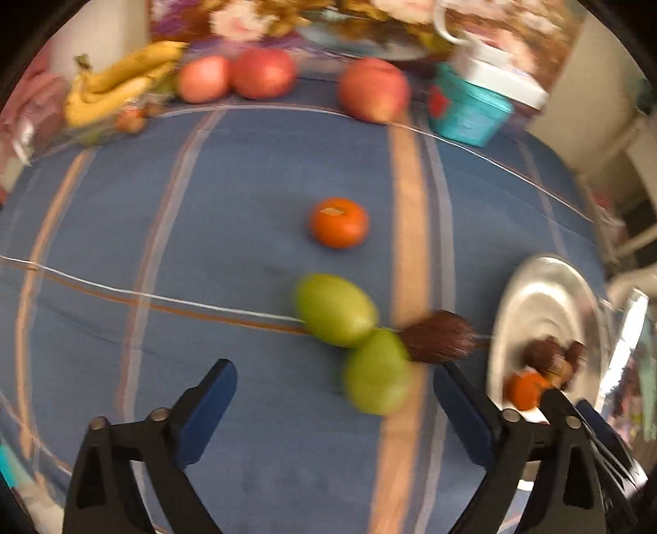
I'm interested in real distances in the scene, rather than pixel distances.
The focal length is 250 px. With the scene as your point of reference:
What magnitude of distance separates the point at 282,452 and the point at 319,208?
17.4 centimetres

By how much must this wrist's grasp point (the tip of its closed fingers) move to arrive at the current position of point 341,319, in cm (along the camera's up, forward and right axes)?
(1.7, 1.5, 0.5)

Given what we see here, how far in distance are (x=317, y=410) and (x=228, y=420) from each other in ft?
0.207

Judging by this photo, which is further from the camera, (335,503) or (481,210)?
(481,210)

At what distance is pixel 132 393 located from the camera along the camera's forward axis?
0.454ft

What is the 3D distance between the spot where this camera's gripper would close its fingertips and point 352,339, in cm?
2.1

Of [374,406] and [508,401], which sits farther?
[508,401]

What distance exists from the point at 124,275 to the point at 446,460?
309 millimetres

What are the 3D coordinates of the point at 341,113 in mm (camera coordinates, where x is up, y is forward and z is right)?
(195, 233, 10)

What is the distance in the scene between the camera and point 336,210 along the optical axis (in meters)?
0.168

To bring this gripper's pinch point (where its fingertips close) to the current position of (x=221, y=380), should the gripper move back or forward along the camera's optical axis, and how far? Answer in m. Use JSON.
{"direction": "back", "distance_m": 0.046}

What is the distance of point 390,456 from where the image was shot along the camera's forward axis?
6.03 inches

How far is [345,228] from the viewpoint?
0.169 m

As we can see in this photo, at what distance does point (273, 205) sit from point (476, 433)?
0.646 ft

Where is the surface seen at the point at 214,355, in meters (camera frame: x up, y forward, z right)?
(-0.046, 0.158, -0.082)

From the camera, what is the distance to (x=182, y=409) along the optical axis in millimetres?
64

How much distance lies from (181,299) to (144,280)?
4.2 cm

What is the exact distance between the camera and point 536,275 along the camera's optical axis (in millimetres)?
192

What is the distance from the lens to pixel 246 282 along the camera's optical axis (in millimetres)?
175

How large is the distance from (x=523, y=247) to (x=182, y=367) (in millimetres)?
335

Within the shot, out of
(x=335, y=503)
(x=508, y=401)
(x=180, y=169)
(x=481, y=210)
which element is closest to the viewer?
(x=335, y=503)

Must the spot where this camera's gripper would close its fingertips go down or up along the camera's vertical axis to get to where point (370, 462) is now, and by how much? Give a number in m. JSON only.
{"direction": "down", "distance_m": 0.091}

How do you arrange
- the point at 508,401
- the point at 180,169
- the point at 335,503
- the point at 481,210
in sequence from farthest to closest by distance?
the point at 481,210, the point at 180,169, the point at 508,401, the point at 335,503

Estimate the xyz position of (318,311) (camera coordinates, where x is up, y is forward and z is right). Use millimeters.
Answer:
(-14, 148, -8)

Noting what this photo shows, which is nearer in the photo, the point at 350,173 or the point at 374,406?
the point at 374,406

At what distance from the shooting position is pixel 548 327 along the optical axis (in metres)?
0.201

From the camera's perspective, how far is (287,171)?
0.201 m
